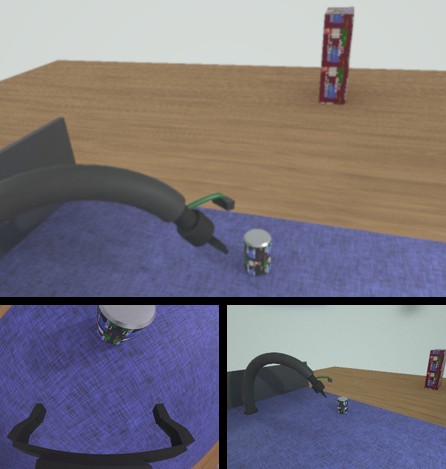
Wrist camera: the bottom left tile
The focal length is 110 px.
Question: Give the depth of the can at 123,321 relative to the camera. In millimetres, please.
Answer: 108 mm

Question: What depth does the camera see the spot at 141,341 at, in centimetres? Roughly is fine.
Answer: 22 cm

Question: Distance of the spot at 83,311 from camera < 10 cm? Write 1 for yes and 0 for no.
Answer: 0

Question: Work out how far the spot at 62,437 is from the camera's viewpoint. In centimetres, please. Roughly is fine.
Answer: 24 cm

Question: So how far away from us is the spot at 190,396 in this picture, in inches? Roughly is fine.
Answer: 11 in

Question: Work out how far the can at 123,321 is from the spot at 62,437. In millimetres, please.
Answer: 271 mm

